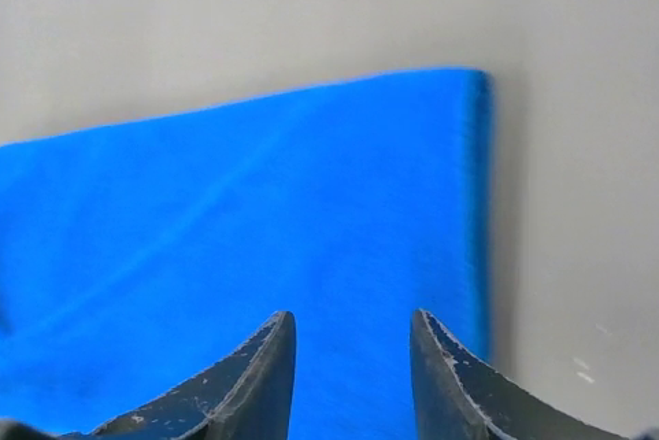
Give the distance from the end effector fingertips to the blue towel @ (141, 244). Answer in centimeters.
17.7

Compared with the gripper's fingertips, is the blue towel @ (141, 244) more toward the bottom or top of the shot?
top

